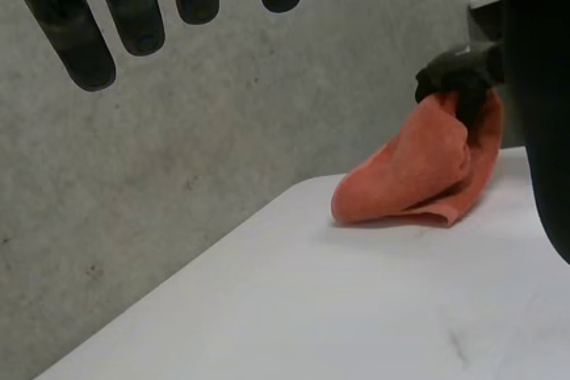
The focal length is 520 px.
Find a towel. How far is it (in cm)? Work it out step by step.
Location: (432, 170)
Edges: (383, 218), (500, 100)
Size in the image = sqrt((500 - 383)**2 + (218 - 100)**2) = 166 px
Actual size ~ 20.0 cm
Distance = focal length * actual size / size in the image = 520 * 20.0 / 166 = 62.7 cm
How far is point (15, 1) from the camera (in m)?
0.659
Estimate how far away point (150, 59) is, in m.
0.795
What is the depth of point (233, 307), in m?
0.605
